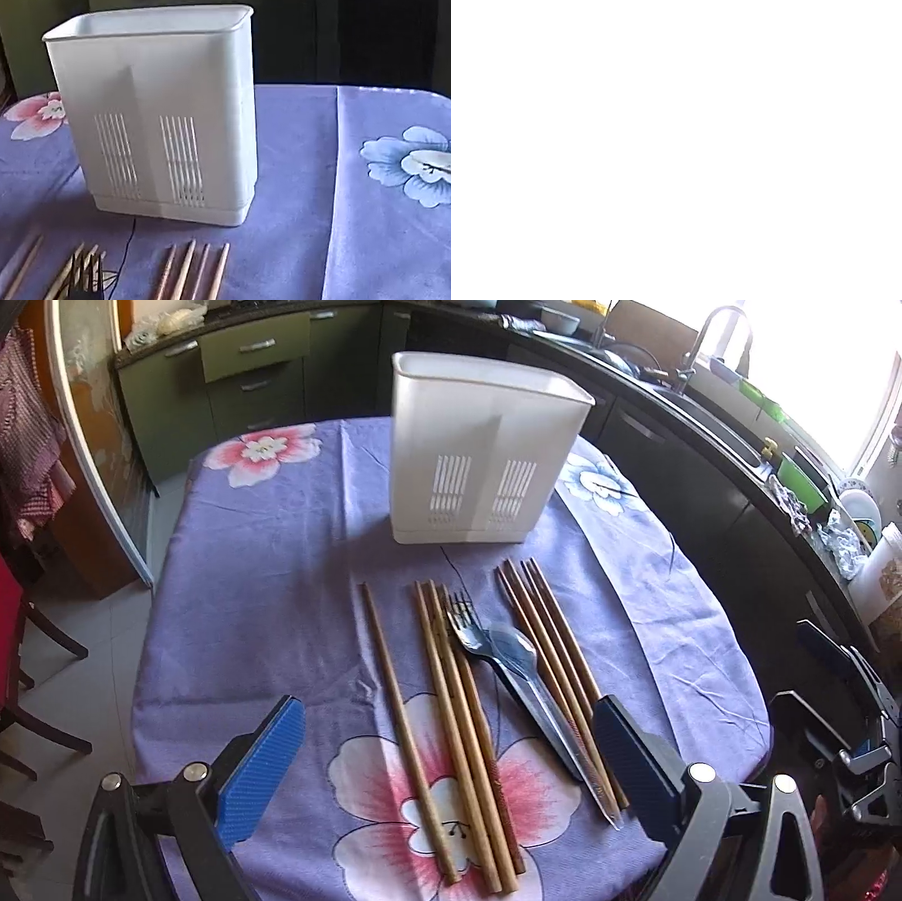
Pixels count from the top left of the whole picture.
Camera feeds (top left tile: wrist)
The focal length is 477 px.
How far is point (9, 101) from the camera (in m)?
1.83
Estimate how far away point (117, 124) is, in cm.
33.9
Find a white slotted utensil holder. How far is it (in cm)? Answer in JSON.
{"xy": [165, 117], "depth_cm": 32.2}
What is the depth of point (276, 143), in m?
0.47
